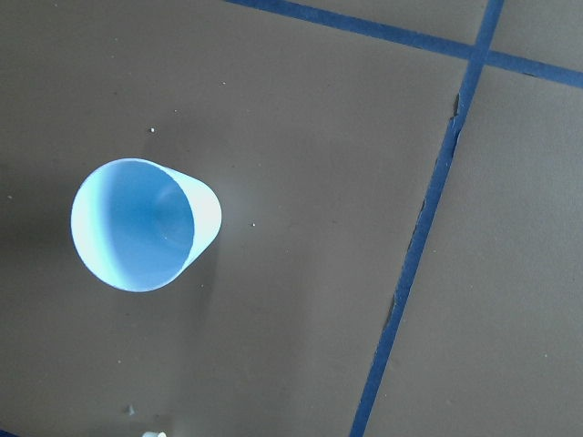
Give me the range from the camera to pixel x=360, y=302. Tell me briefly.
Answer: The depth at pixel x=360, y=302 is 12.0 inches.
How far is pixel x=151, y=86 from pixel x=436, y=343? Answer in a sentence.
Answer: A straight line from pixel x=151, y=86 to pixel x=436, y=343 would be 11.0 inches long.
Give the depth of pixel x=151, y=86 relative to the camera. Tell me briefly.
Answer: From the lens, pixel x=151, y=86 is about 12.3 inches away.
